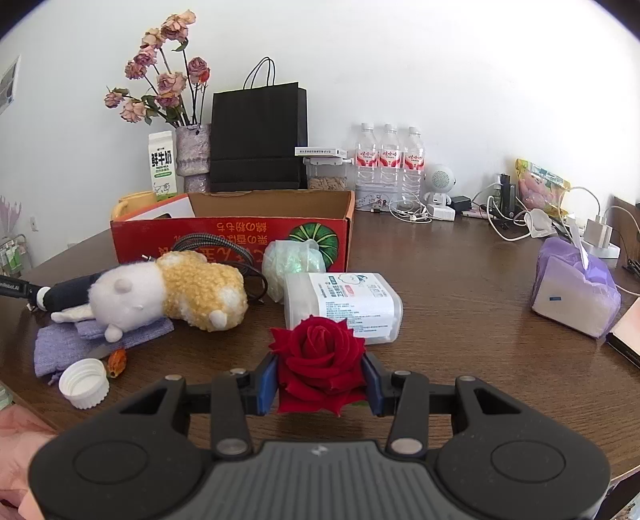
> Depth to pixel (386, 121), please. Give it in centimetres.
69cm.
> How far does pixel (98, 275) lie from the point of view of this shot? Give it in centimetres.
25cm.
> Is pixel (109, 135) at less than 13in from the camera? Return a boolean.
False
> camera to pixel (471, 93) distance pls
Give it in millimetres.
607mm.
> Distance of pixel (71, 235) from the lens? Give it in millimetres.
1027mm.
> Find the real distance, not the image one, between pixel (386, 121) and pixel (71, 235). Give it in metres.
1.41m.
